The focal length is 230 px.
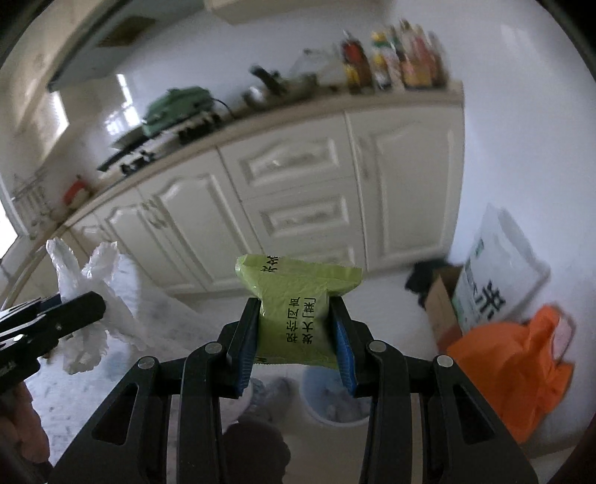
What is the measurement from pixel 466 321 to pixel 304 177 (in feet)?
2.20

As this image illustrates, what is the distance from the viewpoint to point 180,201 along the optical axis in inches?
30.51

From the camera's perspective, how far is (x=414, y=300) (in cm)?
85.8

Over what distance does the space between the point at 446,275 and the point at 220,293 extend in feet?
3.42

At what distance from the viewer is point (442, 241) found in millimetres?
831

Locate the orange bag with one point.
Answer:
(514, 369)

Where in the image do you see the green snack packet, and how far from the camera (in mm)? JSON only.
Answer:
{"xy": [298, 317], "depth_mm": 102}

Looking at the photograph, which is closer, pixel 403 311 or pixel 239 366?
pixel 239 366

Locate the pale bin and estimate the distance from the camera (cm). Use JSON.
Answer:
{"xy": [335, 402], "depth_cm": 59.4}

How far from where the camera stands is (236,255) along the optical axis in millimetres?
941

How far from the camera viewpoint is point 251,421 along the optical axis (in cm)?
31.2

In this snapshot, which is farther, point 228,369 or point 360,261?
point 360,261

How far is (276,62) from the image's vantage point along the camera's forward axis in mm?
844

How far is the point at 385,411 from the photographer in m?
0.05

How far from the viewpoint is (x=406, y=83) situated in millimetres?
526

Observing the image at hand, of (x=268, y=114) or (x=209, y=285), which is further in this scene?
(x=209, y=285)

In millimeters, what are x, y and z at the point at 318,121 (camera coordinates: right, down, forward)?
(73, -346, 580)

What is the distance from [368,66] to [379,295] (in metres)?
0.99

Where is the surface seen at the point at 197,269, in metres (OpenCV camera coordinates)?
(-0.449, 0.122, 1.017)

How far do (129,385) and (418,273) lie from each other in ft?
3.43
